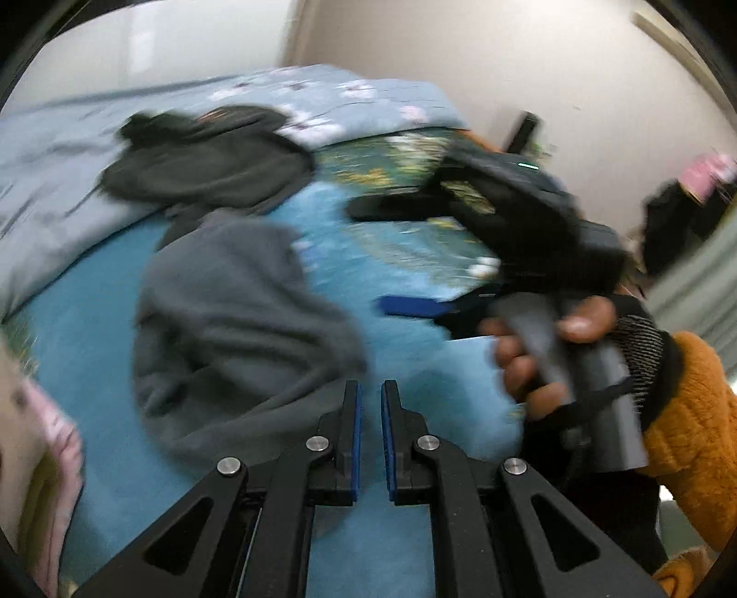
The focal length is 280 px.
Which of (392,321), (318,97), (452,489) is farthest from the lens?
(318,97)

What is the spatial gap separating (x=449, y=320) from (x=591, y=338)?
11.2 centimetres

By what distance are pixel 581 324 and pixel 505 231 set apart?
0.201 feet

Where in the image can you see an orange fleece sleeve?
[687,414]

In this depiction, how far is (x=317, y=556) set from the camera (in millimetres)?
181

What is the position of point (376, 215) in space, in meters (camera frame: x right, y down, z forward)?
(0.005, -0.055, 0.146)

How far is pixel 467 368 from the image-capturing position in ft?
1.098

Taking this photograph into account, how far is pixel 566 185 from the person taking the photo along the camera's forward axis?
1.491 metres

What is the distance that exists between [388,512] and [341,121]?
73.3 cm

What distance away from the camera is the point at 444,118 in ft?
2.751

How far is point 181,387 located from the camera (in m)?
0.192

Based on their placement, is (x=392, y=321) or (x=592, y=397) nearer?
(x=592, y=397)

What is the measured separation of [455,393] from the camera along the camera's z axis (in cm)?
31.1

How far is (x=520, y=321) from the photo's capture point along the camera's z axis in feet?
0.455

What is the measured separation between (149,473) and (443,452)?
27.1 centimetres

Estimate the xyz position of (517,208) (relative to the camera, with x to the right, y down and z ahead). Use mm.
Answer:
(71, -51, 114)

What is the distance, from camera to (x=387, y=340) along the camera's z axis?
0.329 metres

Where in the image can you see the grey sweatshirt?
(231, 322)

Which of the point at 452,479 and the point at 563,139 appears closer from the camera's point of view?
the point at 452,479
